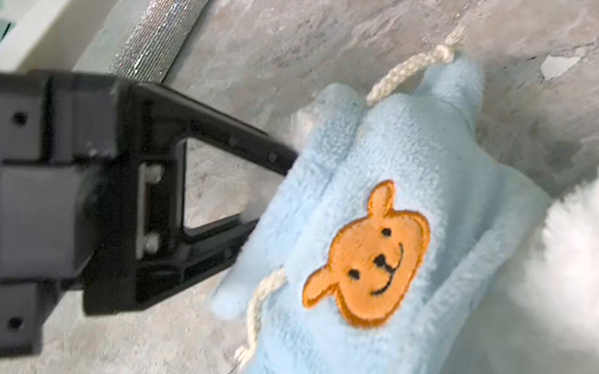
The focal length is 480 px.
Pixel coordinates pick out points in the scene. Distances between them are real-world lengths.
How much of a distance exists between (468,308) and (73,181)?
100 millimetres

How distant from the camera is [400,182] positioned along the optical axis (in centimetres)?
13.8

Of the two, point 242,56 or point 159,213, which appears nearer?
point 159,213

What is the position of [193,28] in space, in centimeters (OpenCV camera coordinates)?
(-9.5, -14.2, 47.3)

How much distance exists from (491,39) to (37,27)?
226mm

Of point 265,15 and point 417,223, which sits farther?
point 265,15

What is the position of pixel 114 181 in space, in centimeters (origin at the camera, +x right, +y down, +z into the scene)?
(-5.1, -0.2, 15.1)

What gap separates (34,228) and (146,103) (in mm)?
42

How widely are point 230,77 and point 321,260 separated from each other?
28.6 centimetres

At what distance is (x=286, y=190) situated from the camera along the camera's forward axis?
162 mm

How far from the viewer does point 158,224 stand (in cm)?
16.3

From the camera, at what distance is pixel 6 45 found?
0.145 meters

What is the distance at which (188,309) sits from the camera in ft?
1.065

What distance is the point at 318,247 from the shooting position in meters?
0.148

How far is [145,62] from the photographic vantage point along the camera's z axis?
44.2 cm

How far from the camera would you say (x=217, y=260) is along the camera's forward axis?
176 mm

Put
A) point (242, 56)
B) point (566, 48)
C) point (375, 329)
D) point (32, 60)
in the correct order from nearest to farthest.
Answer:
point (375, 329)
point (32, 60)
point (566, 48)
point (242, 56)

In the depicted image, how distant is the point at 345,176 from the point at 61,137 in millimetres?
75

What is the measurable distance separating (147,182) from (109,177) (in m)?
0.012

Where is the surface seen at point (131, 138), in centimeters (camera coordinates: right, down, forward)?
(-4.6, -1.4, 14.9)

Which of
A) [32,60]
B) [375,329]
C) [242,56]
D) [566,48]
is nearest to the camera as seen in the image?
[375,329]

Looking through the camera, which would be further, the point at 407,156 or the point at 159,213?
the point at 159,213

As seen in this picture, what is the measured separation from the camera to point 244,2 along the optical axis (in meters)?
0.444
